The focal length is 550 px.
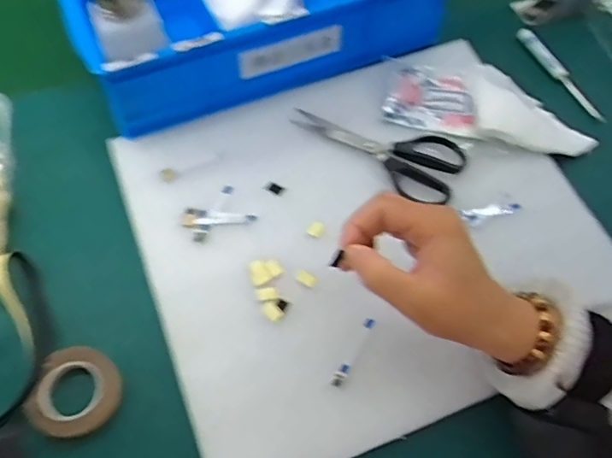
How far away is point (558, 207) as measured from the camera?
469mm

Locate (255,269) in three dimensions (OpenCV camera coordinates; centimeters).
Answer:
(-4.0, 3.3, 44.0)

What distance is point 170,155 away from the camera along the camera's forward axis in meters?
0.49

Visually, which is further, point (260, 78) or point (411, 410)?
point (260, 78)

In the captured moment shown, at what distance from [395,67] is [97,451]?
1.379 feet

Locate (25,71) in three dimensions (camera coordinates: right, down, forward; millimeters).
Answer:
(-437, -246, 849)

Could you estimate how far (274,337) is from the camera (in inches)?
16.61

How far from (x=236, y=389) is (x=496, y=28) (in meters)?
0.43

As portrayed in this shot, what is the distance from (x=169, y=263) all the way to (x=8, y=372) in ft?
0.56

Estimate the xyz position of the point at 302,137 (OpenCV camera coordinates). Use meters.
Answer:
(-0.004, -0.085, 0.511)

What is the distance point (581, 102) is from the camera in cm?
53.1

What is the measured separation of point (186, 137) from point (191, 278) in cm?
14.3

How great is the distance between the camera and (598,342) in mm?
362

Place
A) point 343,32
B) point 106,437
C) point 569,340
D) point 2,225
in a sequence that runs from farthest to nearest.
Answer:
point 343,32
point 2,225
point 106,437
point 569,340

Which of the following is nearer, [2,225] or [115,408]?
[115,408]

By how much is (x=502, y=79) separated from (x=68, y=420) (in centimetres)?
48.4

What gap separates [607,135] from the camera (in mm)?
511

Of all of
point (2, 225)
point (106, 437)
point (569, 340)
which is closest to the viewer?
point (569, 340)

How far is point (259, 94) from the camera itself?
528 millimetres

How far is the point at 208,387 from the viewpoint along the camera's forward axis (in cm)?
40.3

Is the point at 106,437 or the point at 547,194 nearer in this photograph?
the point at 106,437

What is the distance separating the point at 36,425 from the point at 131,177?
211 millimetres

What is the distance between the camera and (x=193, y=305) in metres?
0.43
